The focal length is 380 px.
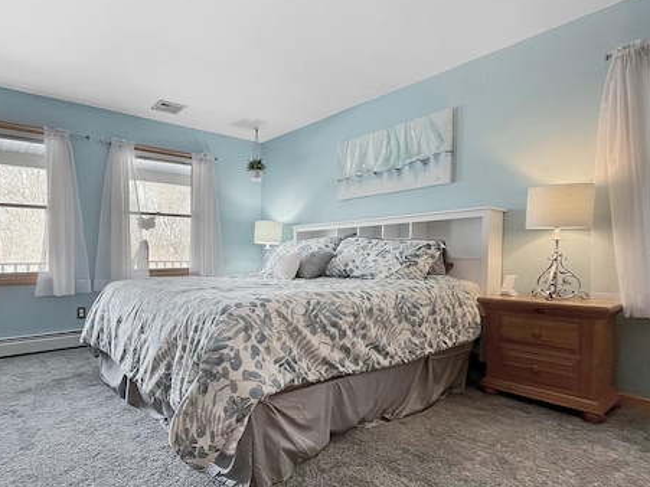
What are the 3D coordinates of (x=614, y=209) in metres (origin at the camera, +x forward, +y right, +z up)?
(2.49, 1.70, 0.20)

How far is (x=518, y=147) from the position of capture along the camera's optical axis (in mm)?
2985

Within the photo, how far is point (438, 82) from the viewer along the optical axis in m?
3.41

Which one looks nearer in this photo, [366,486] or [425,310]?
[366,486]

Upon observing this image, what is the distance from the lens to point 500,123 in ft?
10.1

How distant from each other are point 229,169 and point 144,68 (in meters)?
1.90

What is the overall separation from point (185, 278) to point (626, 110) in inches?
119

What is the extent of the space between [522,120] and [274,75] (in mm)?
1971

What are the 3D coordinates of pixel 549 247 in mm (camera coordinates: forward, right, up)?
(2824, 1523, -30)

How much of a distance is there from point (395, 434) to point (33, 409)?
206cm

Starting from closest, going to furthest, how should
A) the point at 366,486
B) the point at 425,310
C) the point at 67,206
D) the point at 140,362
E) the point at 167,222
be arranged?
1. the point at 366,486
2. the point at 140,362
3. the point at 425,310
4. the point at 67,206
5. the point at 167,222

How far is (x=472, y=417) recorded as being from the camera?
7.37 ft

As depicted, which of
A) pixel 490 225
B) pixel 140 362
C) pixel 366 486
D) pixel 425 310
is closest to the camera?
pixel 366 486

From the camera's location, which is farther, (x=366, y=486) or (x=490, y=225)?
(x=490, y=225)

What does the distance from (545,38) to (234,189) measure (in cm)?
348

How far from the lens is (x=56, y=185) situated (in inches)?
133

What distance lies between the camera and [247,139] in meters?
5.02

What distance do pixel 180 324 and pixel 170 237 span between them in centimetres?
294

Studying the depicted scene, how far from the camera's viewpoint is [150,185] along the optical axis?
4.22 m

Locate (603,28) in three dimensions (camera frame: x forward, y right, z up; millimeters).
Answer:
(2660, 1731, 1359)

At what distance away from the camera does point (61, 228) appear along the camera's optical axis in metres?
3.38

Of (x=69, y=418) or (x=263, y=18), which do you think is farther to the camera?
(x=263, y=18)

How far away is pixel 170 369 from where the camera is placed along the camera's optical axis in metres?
1.68
